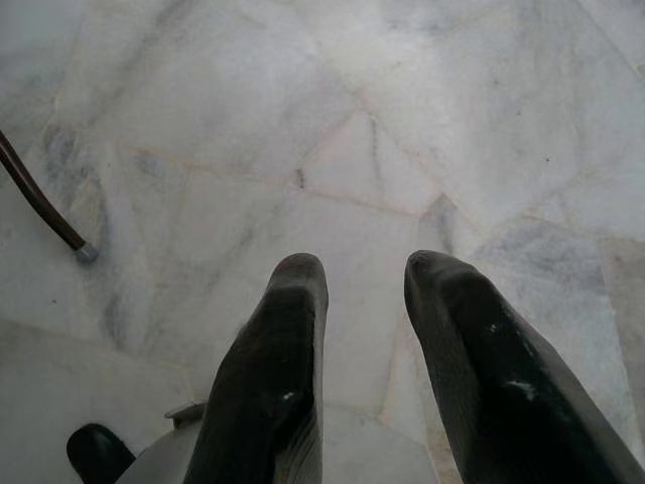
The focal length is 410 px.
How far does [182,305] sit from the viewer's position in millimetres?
661

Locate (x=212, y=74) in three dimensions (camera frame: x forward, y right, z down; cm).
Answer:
(70.5, -19.3, -28.5)

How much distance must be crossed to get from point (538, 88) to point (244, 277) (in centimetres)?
59.6

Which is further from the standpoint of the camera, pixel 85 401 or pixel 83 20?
pixel 83 20

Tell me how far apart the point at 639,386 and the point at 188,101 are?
2.883 ft

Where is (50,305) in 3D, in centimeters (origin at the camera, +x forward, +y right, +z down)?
(66.2, -44.6, 11.0)

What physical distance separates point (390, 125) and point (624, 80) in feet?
1.350

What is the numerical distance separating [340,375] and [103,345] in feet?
1.266

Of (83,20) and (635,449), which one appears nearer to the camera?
(635,449)

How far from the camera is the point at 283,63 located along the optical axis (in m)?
0.704

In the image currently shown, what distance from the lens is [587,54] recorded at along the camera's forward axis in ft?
2.294

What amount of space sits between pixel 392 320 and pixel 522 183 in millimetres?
317

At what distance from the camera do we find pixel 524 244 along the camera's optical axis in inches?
26.25

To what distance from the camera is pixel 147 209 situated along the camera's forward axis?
680mm

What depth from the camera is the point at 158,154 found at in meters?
0.691

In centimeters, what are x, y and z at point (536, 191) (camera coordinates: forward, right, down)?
(67.6, 35.8, -7.8)

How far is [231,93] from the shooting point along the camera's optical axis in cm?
70.0

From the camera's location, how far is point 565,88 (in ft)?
2.277

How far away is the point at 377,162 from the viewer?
681 mm

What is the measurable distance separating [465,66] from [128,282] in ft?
2.226
